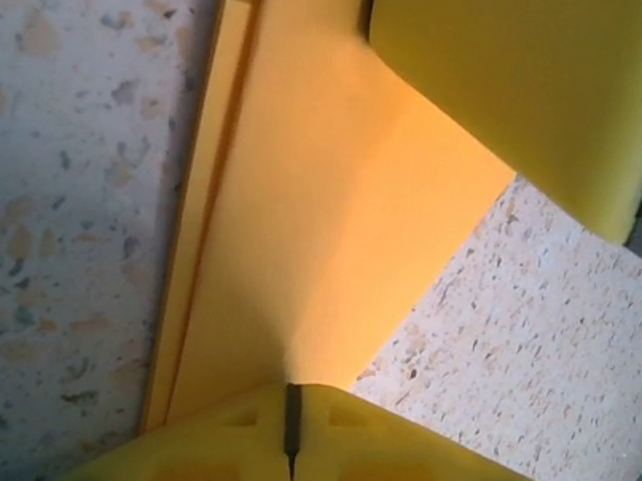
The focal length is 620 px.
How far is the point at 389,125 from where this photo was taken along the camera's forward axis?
0.295 feet

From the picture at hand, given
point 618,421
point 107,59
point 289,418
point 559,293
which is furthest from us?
point 618,421

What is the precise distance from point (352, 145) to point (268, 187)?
0.61 inches

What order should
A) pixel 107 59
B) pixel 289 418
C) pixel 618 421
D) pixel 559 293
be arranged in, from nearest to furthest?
pixel 107 59 < pixel 289 418 < pixel 559 293 < pixel 618 421

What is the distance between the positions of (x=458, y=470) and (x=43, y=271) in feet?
0.157

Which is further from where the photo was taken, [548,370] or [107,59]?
[548,370]

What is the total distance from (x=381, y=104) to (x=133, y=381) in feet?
0.161

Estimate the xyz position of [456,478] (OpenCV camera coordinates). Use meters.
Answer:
(0.014, 0.025, 0.067)

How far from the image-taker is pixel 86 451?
73mm

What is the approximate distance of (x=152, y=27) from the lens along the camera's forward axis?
0.060 metres

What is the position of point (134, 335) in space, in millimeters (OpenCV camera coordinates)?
(-22, 11, 72)

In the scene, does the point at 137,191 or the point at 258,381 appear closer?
the point at 137,191

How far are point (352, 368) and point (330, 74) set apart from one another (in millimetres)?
52

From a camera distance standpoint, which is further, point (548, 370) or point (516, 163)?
point (548, 370)

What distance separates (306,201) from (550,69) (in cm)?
3.5

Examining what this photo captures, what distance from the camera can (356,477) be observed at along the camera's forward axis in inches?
2.84

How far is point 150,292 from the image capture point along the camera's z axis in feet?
0.234

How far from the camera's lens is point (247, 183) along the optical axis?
0.244 feet

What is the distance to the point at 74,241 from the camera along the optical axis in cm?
6.2

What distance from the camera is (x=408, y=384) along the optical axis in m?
0.123

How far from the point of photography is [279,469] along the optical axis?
6.8cm

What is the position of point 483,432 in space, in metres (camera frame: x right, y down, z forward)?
(0.040, 0.047, 0.159)
